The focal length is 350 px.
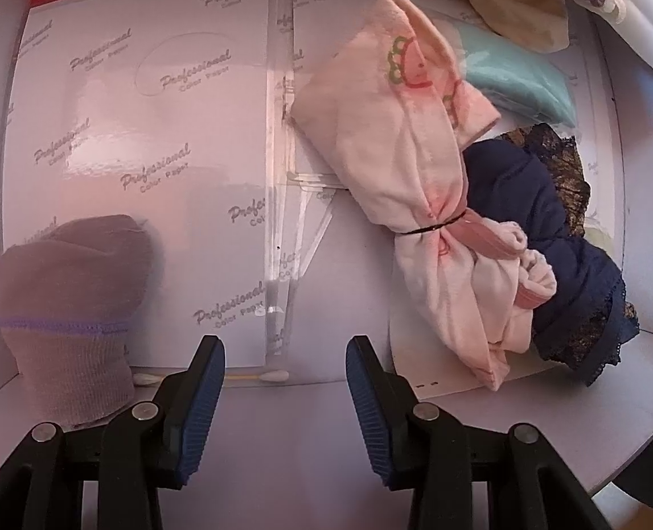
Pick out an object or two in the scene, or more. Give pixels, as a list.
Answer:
- cotton swab (247, 375)
- navy lace garment (554, 241)
- teal cloth (513, 81)
- grey rolled sock (70, 309)

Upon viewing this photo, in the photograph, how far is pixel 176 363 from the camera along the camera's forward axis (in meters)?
0.17

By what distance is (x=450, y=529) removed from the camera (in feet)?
0.15

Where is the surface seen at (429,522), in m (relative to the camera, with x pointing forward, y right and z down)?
(0.047, 0.019, 0.045)

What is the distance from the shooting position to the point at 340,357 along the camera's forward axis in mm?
187

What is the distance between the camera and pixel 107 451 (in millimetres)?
56

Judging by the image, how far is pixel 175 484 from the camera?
0.06 m

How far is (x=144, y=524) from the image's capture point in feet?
0.14

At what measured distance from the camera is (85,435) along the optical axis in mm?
63

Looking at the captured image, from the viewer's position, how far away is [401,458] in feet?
0.22
